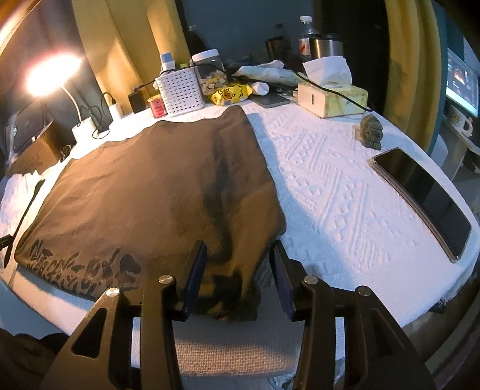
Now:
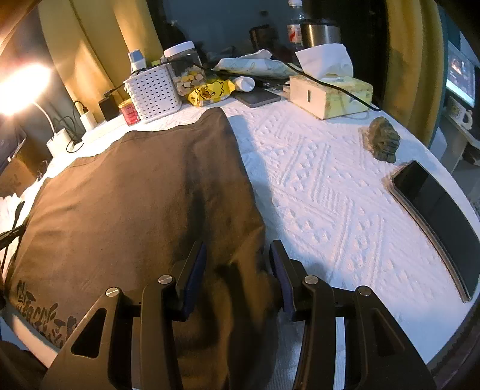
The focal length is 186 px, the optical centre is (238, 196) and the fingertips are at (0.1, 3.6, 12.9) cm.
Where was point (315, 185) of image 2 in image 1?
[312, 160]
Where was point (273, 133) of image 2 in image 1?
[282, 126]
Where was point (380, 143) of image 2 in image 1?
[366, 133]
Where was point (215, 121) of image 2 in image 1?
[236, 115]
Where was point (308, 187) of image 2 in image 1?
[307, 161]
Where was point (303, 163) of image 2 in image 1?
[303, 146]
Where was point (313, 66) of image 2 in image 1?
[317, 74]
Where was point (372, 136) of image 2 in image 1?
[362, 129]
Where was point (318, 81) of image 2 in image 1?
[319, 86]
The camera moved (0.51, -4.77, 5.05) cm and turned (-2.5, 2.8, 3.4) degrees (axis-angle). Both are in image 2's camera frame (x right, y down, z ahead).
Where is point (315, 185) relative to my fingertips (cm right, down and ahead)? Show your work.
Match in image 1: (312, 160)
Lens distortion: too large to triangulate
Depth ≈ 16.0 cm
Right of the camera ≈ 7.1 cm
Down from the camera ≈ -1.0 cm
Offset = (right, down, depth) - fingertips = (7.1, -1.0, 16.0) - (0.1, 3.6, 12.9) = (7.0, -4.6, 3.1) cm
Would closing now pinch that exact spot? no
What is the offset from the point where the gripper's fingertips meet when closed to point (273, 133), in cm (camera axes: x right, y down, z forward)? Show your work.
Match in image 1: (282, 126)
Lens distortion: too large to triangulate
Depth ≈ 22.6 cm
Right of the camera ≈ 4.5 cm
Down from the camera ≈ -8.0 cm
Offset = (right, down, depth) - fingertips = (4.5, -8.0, 22.6) - (0.1, 3.6, 12.9) = (4.4, -11.6, 9.7) cm
Would closing now pinch that exact spot? no
